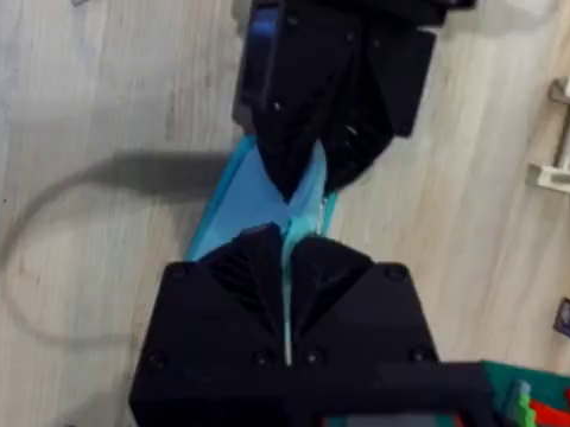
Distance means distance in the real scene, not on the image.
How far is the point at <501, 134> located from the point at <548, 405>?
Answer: 9.5 inches
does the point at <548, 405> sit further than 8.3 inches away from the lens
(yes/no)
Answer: Yes
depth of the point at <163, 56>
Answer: 11.0 inches
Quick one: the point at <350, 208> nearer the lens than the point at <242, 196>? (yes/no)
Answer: No
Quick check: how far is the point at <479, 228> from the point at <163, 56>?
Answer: 10.5 inches
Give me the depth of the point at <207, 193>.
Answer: 11.8 inches
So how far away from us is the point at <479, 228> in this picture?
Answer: 13.6 inches
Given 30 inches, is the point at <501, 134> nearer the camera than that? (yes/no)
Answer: Yes
